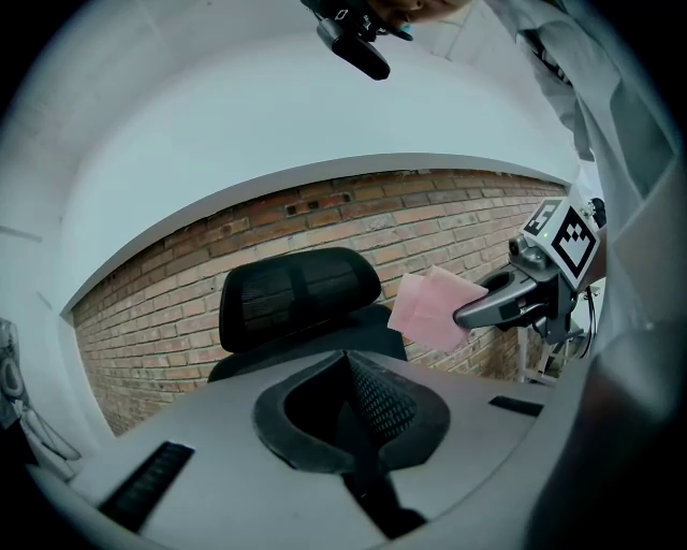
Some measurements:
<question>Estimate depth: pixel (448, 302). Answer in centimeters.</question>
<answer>19.4</answer>
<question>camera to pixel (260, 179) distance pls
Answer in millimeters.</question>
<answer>415</answer>
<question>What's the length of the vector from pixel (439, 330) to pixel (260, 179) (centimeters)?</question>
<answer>56.9</answer>
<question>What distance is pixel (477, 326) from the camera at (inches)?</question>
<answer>6.5</answer>
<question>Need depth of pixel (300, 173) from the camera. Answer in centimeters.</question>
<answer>45.2</answer>
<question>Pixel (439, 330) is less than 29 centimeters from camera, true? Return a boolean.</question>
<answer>true</answer>
